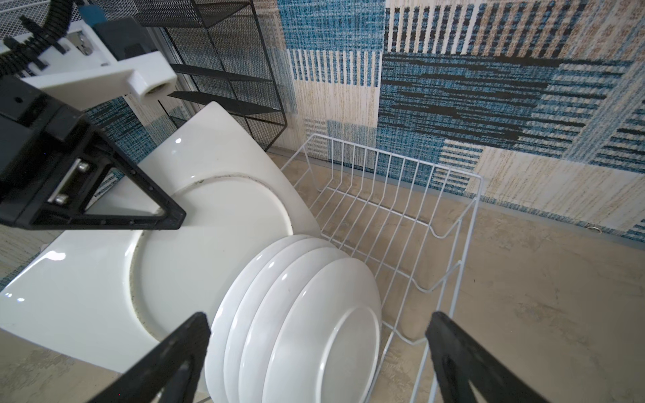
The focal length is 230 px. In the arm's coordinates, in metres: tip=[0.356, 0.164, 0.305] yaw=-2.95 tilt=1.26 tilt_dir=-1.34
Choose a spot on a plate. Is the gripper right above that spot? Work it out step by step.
Plate: pixel (326, 347)
Going straight down, the gripper lands at: (339, 391)
Error right in the image ≈ -0.008 m
Error up in the image ≈ 0.026 m
Image right, in the arm's axes = (cos(yaw), sin(yaw)) = (cos(-2.95), sin(-2.95)) = (-0.982, -0.190)
Image up, in the arm's axes = (-sin(yaw), cos(yaw)) = (0.190, -0.982)
Move = error right × image right + error up × image up = -0.008 × (-0.982, -0.190) + 0.026 × (0.190, -0.982) = (0.013, -0.024) m
Target = tip + move = (0.356, 0.164) + (0.013, -0.024) = (0.369, 0.140) m
Length of the move = √(0.013² + (-0.024)²) = 0.027 m
Lined up (within 0.02 m)? 0.027 ≥ 0.02, so no
